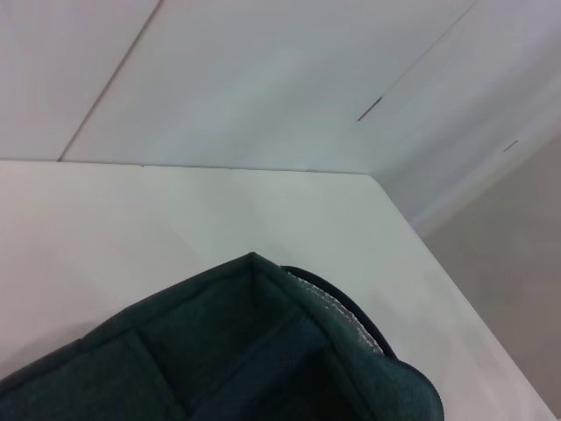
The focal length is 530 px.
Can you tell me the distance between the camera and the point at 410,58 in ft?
1.978

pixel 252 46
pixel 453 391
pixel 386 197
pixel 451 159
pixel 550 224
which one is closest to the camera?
pixel 252 46

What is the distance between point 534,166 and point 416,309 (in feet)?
2.819

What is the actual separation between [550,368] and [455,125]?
2.653 ft

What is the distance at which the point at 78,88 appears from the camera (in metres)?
0.384

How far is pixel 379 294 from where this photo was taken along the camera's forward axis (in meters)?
0.656

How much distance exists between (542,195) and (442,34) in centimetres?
92.8

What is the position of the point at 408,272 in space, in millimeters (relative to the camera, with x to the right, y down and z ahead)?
(189, 84, 754)

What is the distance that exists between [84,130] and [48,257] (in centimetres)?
10.9

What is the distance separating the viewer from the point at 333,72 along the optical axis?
544 millimetres

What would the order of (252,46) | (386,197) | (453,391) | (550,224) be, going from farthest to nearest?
(550,224)
(386,197)
(453,391)
(252,46)

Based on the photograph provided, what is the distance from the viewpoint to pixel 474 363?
0.702m

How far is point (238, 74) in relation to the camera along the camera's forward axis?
0.465 meters

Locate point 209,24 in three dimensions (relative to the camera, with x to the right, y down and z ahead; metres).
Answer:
(-0.049, -0.139, 0.397)

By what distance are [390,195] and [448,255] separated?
533 mm

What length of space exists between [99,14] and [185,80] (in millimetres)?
105

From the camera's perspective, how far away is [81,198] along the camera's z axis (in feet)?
1.417

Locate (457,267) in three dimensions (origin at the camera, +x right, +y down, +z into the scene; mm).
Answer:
(498, 148, 1468)

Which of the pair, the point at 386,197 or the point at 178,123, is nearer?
the point at 178,123

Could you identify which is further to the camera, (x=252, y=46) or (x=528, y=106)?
(x=528, y=106)

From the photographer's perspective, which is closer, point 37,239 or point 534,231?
point 37,239

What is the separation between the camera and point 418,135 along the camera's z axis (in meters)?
0.835

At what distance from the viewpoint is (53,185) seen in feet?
1.383
